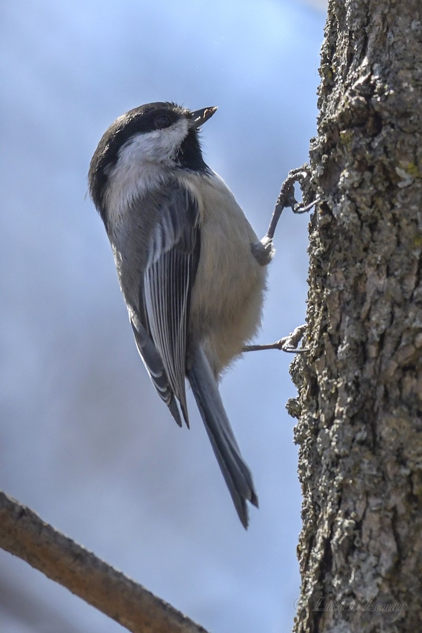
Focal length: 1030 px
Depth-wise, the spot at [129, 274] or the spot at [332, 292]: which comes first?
The spot at [332, 292]
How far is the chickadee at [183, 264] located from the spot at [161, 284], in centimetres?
0.8 cm
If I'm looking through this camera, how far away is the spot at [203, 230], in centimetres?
27.4 cm
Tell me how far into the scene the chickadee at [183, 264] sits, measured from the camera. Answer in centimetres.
27.2 cm
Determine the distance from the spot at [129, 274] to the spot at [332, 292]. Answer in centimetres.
9.4 cm
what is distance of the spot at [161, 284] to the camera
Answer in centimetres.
27.1 cm
